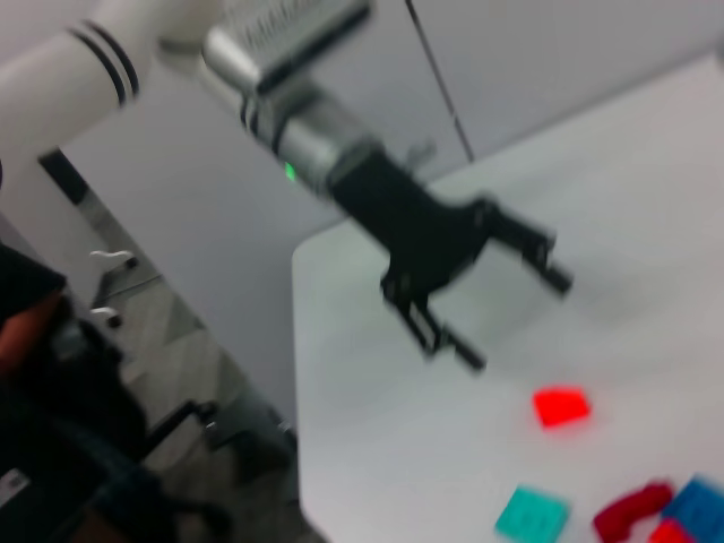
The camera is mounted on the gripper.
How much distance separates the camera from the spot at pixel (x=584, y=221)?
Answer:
The depth is 0.612 metres.
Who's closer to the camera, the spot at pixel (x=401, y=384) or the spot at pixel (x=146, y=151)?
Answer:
I'd say the spot at pixel (x=401, y=384).
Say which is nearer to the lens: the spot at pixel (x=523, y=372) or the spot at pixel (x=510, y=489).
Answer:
The spot at pixel (x=510, y=489), it seems.
